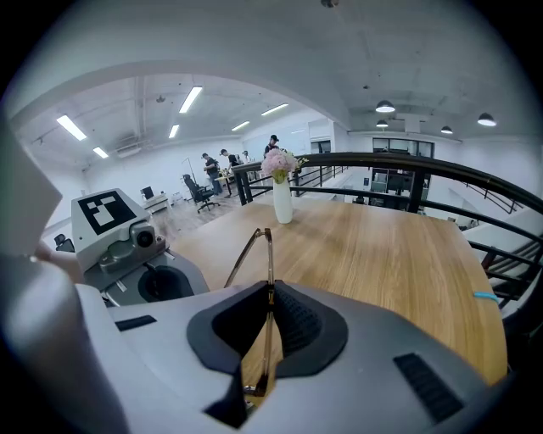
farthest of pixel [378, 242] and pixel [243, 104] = Pixel [243, 104].
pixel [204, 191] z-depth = 3.4 m.
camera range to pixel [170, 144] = 3.9 m.
